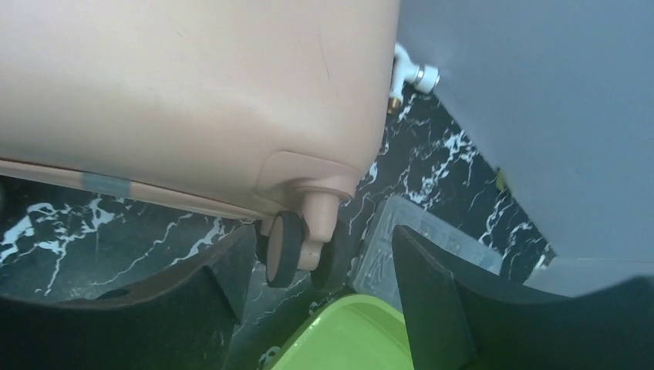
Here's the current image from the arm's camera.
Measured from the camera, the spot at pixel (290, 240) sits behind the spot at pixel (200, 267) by 12 cm.
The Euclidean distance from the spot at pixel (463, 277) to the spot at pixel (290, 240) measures 14 cm.
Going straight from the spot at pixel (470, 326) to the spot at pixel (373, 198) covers 40 cm.
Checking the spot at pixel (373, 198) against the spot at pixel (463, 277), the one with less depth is the spot at pixel (463, 277).
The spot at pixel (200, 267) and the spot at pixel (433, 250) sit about 7 cm from each other.
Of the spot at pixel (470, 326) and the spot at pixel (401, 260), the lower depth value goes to the spot at pixel (470, 326).
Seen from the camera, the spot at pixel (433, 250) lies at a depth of 11 cm.
